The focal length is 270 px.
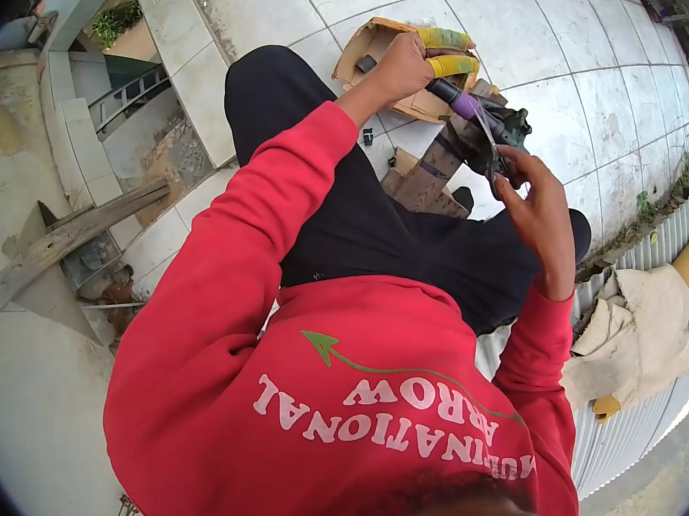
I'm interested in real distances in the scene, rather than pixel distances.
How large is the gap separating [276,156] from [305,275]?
188mm

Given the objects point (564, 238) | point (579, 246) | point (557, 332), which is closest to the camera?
point (564, 238)

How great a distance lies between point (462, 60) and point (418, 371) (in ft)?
1.218

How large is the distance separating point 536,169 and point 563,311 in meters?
0.178

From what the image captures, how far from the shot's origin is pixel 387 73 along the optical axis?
274mm

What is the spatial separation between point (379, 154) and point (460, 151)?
1.246ft

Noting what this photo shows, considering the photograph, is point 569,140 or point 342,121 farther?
point 569,140

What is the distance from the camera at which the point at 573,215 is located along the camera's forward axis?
44.9cm

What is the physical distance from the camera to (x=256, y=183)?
30.5 centimetres

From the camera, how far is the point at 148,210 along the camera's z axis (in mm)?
1052

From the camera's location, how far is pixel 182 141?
92.5 centimetres

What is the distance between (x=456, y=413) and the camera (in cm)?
18.7

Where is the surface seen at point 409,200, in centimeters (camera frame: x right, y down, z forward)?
(12.5, -11.1, 51.0)

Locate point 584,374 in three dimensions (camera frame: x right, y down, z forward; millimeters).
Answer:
(1045, 517, 757)

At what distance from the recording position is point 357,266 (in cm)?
42.7

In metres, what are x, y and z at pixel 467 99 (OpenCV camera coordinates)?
(0.168, -0.220, 0.303)

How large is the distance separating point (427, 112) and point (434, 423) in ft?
2.661

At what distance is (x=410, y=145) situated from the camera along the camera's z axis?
2.569ft

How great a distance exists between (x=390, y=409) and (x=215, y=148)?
0.875 metres

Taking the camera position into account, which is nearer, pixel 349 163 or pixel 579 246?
pixel 349 163

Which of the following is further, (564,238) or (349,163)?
(349,163)

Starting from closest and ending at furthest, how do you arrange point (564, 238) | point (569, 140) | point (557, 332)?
point (564, 238)
point (557, 332)
point (569, 140)

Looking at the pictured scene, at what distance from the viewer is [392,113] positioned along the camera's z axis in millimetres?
737
